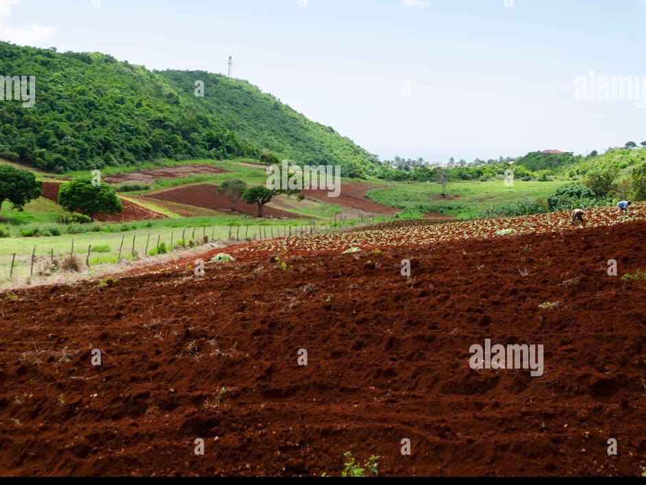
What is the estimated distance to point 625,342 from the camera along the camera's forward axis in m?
7.16

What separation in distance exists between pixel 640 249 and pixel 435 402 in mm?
6815

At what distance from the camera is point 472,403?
6447mm

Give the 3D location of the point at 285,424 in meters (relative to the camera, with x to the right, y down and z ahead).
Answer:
(-0.39, 1.89, 6.33)

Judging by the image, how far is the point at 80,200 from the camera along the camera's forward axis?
48095mm

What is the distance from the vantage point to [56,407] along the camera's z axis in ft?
23.9

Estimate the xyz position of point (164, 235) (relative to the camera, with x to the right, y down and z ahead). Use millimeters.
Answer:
(-9476, -396, 35452)

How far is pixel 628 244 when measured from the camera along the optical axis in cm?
1181

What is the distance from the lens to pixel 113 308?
1227 cm

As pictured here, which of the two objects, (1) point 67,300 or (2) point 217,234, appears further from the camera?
(2) point 217,234

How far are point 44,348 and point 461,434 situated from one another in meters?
6.92

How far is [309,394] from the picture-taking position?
714 centimetres

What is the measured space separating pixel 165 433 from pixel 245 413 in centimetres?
87

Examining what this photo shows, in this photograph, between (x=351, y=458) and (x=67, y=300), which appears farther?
(x=67, y=300)

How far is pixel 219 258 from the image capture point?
66.9 ft

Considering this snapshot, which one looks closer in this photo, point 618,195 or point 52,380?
point 52,380

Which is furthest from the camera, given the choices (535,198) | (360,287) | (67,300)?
(535,198)

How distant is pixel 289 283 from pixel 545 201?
35175 mm

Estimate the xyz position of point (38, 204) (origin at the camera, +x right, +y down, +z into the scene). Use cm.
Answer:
(-2481, -333, 5123)

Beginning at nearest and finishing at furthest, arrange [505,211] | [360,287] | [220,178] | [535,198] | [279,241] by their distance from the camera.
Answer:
[360,287], [279,241], [505,211], [535,198], [220,178]

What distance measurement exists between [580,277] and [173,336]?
663cm

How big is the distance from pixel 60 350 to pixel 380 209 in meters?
60.9
